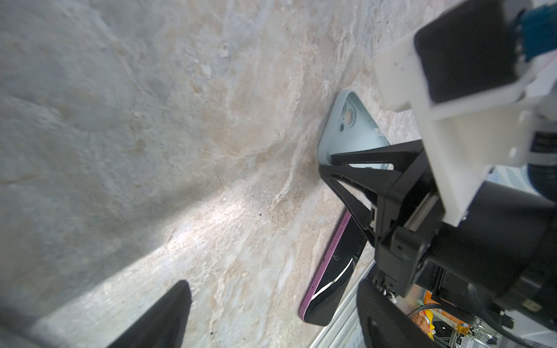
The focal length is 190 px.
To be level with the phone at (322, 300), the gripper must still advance 82 mm.
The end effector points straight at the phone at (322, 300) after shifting 60 mm to the right and 135 mm down.
